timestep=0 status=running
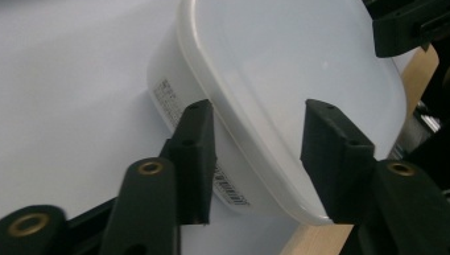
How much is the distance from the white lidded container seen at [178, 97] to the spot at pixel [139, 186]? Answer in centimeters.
Just about 6.6 cm.
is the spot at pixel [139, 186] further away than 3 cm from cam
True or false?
true
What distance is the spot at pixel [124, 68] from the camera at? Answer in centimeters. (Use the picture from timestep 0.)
I'd estimate 16.7 cm.
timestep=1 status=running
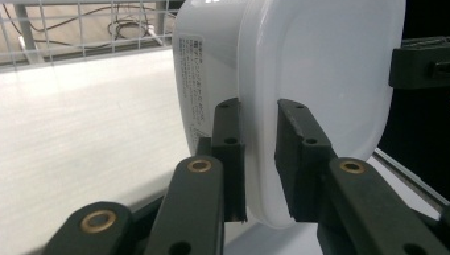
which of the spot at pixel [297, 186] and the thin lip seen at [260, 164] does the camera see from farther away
My answer is the thin lip seen at [260, 164].
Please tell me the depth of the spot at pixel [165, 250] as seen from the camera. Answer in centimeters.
I'd say 5.0 cm.
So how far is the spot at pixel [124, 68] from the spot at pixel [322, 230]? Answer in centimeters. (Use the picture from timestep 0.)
Somewhere around 15.7 cm.
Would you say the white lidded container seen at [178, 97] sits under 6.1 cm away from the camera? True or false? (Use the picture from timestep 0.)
false
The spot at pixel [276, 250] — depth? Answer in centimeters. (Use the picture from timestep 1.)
Roughly 37.7 cm.
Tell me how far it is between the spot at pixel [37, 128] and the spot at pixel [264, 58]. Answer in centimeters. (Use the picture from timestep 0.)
Around 10.8 cm.
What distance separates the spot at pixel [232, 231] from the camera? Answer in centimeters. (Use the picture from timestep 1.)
About 36.6 cm.
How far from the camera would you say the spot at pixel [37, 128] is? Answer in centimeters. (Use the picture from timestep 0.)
Its depth is about 13.6 cm.
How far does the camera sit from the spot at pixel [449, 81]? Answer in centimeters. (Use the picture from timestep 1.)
It's 15.9 cm away.
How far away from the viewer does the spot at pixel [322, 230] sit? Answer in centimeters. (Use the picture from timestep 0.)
I'd estimate 18.1 cm.
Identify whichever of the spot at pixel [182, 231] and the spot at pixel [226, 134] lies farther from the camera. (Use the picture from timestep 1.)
That would be the spot at pixel [226, 134].
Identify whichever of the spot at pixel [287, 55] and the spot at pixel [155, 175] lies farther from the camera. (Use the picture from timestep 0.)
The spot at pixel [287, 55] lies farther out.
